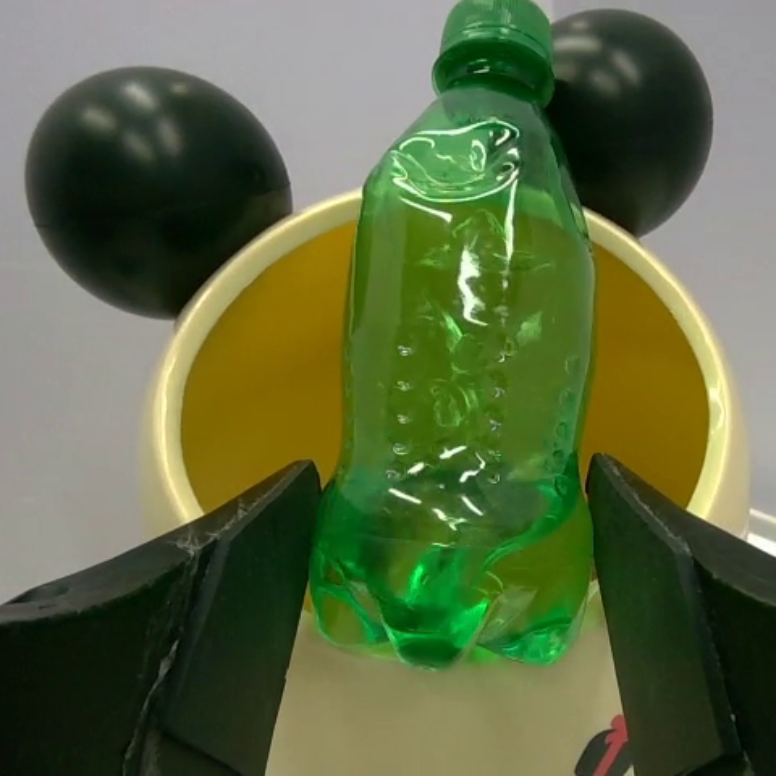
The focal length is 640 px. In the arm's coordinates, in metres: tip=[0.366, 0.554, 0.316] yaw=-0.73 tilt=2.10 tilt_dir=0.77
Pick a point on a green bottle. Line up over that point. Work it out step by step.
Green bottle: at (464, 307)
Where the gripper would land: (452, 475)
Gap right in the image ≈ 0.009 m
Gap up in the image ≈ -0.008 m, after correcting for the viewing angle (in raw pixels, the point is above the landing spot)
Image right, in the arm's axes = (cos(yaw), sin(yaw)) = (cos(-0.73), sin(-0.73)) = (0.745, -0.667)
Image up, in the arm's axes = (-sin(yaw), cos(yaw)) = (0.667, 0.745)
Move = gap right × image right + gap up × image up = 0.009 × (0.745, -0.667) + (-0.008) × (0.667, 0.745) = (0.001, -0.012) m
Target = tip + move = (0.366, 0.554) + (0.001, -0.012) = (0.367, 0.542) m
Distance to move = √(0.001² + (-0.012)²) = 0.012 m
Lined up to begin with (within 0.02 m)? 0.012 < 0.02, so yes
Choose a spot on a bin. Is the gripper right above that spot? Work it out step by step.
Bin: at (162, 445)
Where the gripper would land: (452, 475)
Gap right in the image ≈ -0.069 m
Gap up in the image ≈ 0.005 m
Image right, in the arm's axes = (cos(yaw), sin(yaw)) = (cos(-0.73), sin(-0.73)) = (0.745, -0.667)
Image up, in the arm's axes = (-sin(yaw), cos(yaw)) = (0.667, 0.745)
Move = gap right × image right + gap up × image up = -0.069 × (0.745, -0.667) + 0.005 × (0.667, 0.745) = (-0.048, 0.050) m
Target = tip + move = (0.366, 0.554) + (-0.048, 0.050) = (0.318, 0.604) m
Distance to move = √((-0.048)² + 0.050²) = 0.069 m
Lined up (within 0.02 m)? 0.069 ≥ 0.02, so no
